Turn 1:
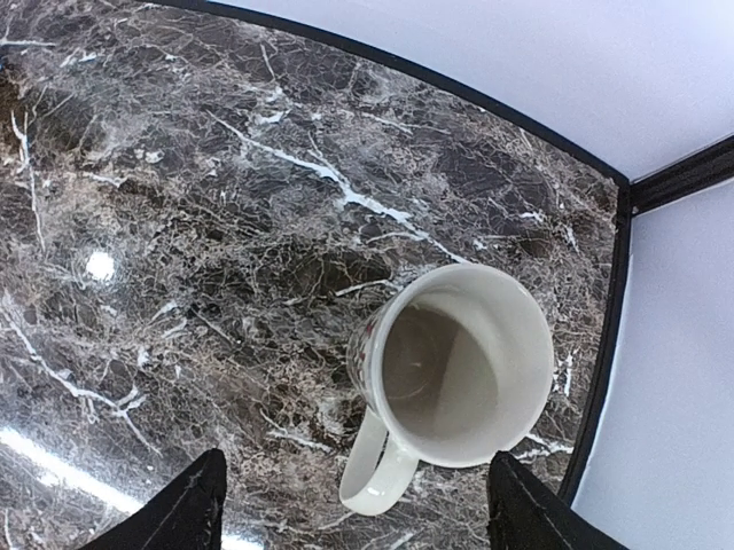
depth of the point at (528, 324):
184 mm
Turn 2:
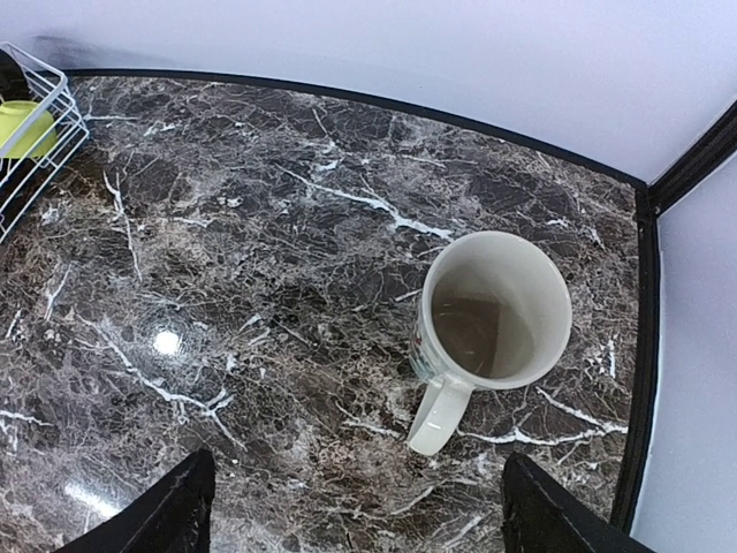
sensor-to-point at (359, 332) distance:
346 mm
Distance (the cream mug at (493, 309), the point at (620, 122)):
294 mm
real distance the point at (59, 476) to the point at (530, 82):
653 mm
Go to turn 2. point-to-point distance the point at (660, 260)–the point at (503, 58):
330 mm
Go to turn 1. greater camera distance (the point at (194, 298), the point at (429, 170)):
the point at (429, 170)
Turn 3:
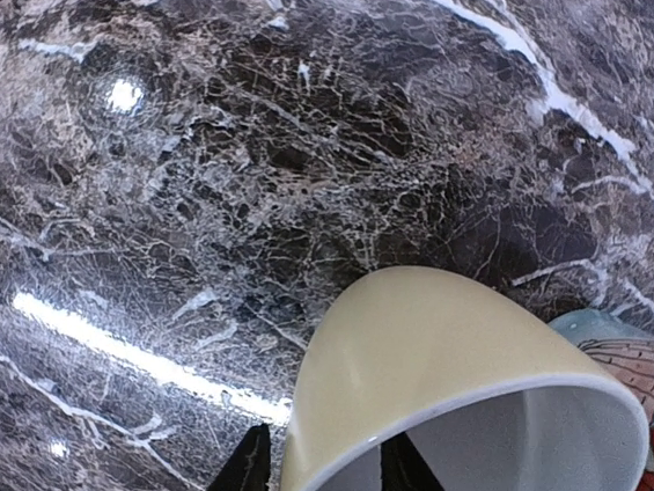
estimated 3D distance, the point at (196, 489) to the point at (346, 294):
143 mm
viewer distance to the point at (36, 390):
166 mm
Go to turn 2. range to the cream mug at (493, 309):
307 mm
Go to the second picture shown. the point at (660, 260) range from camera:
418 mm
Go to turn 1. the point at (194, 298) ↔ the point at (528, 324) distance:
230 mm
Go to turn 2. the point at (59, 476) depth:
287 mm
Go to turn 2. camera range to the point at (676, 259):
387 mm
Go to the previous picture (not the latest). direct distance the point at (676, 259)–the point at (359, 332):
410 mm
